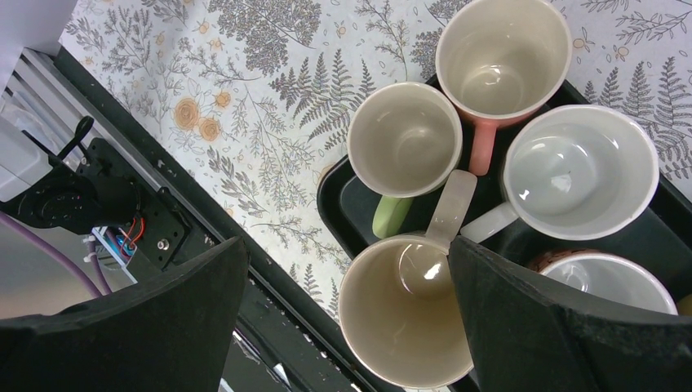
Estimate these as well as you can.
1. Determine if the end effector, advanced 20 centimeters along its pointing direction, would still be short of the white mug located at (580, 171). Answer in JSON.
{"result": false}
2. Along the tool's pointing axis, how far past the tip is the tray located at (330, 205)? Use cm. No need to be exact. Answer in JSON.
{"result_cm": 15}
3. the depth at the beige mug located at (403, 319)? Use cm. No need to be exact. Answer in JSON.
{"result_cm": 26}
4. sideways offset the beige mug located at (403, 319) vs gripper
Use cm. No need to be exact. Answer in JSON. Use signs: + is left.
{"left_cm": -4}
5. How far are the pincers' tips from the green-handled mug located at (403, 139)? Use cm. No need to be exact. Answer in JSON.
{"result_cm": 21}
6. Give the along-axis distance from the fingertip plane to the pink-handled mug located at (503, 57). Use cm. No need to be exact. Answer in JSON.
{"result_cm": 20}
